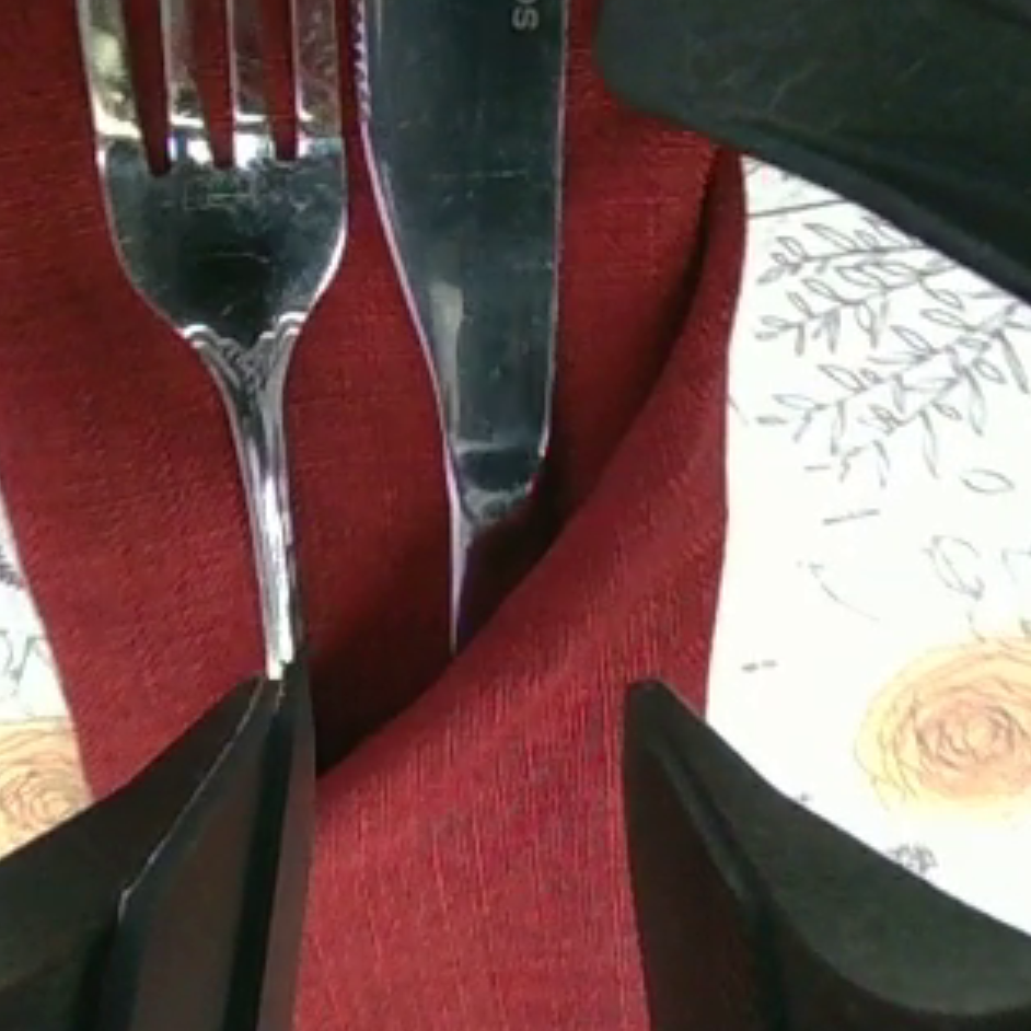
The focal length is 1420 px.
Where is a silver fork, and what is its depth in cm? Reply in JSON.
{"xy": [224, 221], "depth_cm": 16.0}
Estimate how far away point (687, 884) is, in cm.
10.0
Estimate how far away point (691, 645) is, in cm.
19.6
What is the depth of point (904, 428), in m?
0.19
